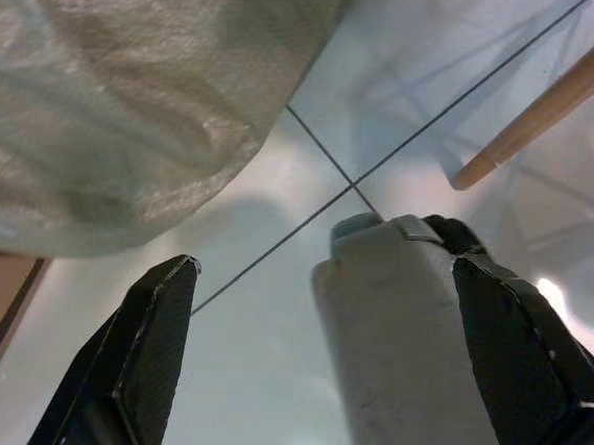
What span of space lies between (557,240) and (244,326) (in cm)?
35.9

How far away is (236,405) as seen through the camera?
0.491 meters

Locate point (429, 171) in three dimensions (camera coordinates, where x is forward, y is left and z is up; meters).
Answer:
(0.480, -0.149, 0.058)

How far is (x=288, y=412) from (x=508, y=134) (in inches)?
14.76

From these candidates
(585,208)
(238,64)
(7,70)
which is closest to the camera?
(7,70)

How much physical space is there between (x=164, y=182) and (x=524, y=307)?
29.4 centimetres

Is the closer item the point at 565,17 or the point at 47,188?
the point at 47,188

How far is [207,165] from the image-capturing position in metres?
0.338

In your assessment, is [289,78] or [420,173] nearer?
[289,78]

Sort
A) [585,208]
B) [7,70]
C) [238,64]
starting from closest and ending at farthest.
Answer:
[7,70] → [238,64] → [585,208]

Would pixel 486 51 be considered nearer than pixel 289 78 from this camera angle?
No

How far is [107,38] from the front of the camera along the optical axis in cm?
23.5

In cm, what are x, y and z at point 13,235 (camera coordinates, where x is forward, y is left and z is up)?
(31.9, 21.5, -1.0)

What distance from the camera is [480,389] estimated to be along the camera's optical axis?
9.3 cm

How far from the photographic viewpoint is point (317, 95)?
1.627 ft

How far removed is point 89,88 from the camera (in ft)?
0.810

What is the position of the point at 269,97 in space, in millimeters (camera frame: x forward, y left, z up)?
(335, 22, 98)

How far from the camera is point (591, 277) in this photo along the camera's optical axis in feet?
1.475

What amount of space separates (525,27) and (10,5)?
48.1 cm

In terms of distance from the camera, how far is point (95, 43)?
23.3 centimetres

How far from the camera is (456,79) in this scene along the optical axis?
478mm

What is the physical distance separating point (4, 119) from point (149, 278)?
22.8cm

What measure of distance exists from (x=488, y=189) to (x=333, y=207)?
0.171 meters
